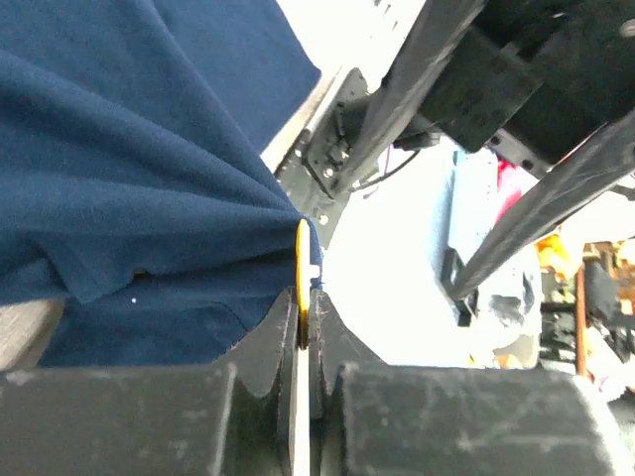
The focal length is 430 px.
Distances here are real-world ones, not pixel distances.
The distance separating the point at (607, 311) and the point at (425, 455) is roughly 126.0 inches.
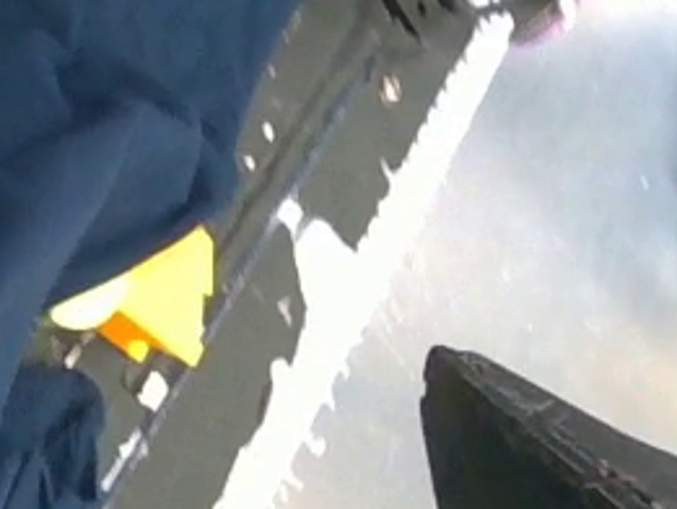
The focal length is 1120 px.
The distance separating the point at (335, 424) and the point at (66, 463) is roughly 6.7 inches.
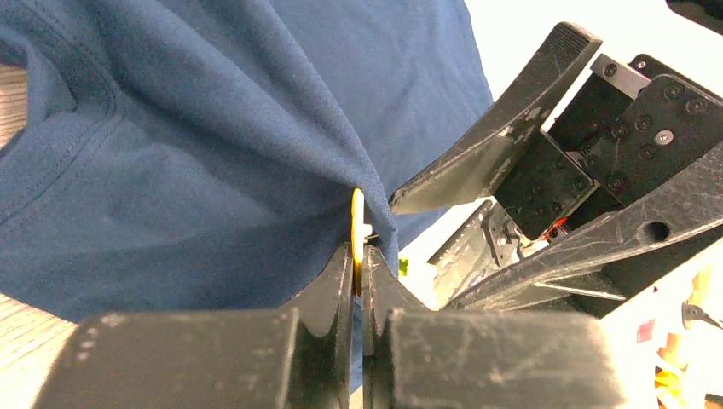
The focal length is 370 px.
The distance separating the point at (83, 375) and the point at (231, 55) is roughly 6.0 inches.
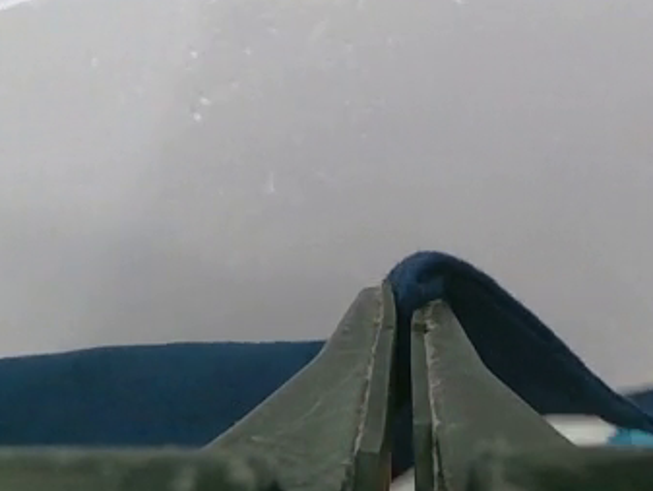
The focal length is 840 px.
The distance separating the point at (487, 72) and the point at (276, 41) is roughly 6.4 inches.
